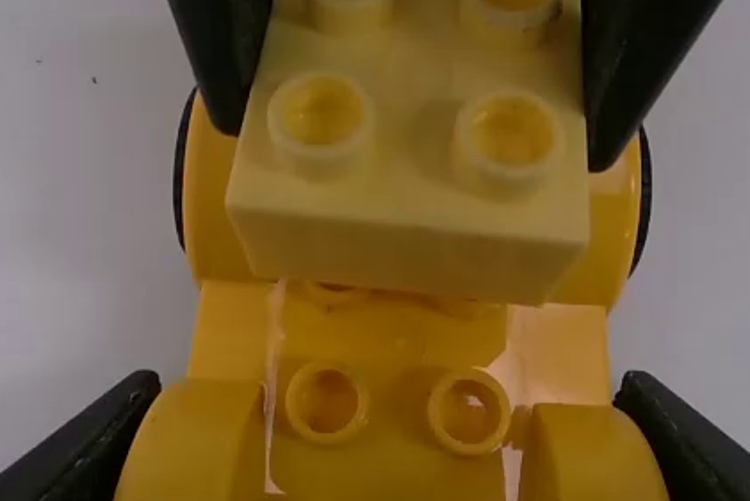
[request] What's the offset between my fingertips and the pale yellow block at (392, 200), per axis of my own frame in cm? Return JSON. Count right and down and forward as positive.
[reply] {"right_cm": 0.1, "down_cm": -4.0, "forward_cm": -1.2}
